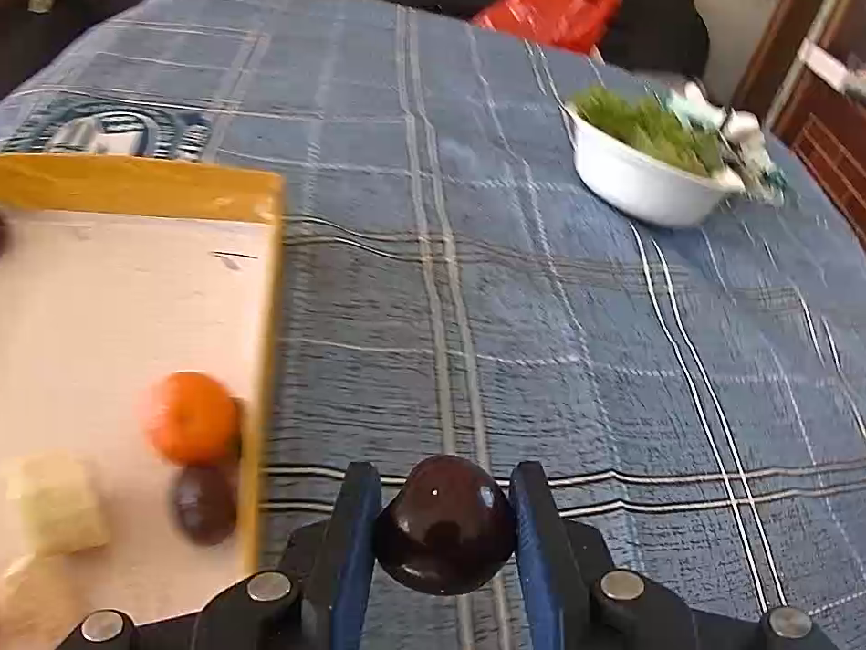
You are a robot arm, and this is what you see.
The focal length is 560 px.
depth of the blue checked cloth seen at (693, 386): 30.8 cm
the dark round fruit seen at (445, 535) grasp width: 2.5 cm
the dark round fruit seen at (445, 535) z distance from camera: 10.1 cm
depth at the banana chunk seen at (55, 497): 14.5 cm
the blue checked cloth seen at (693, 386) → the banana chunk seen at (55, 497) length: 32.0 cm
